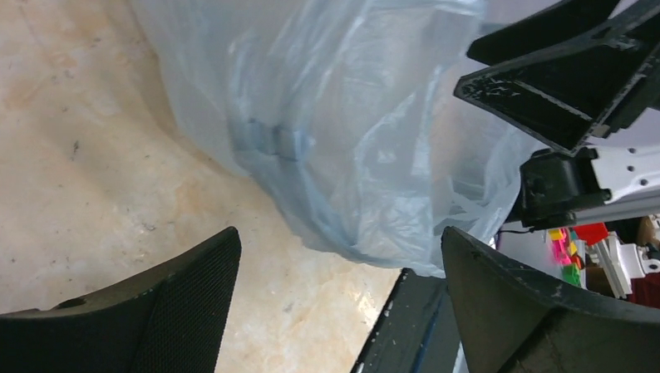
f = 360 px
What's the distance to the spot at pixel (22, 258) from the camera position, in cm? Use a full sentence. The distance between the lens and the spot at pixel (22, 258) is 15.7 cm.
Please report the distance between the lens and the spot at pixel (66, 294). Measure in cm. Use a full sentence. The spot at pixel (66, 294) is at a depth of 16.5 cm.
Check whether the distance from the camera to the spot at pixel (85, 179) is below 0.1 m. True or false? False.
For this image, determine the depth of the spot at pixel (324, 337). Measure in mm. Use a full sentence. The spot at pixel (324, 337) appears at a camera distance of 265 mm.
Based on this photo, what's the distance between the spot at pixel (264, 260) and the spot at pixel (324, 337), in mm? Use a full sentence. The direct distance between the spot at pixel (264, 260) and the spot at pixel (324, 337) works out to 76 mm.
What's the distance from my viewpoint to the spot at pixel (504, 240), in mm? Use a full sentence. The spot at pixel (504, 240) lies at roughly 561 mm from the camera.
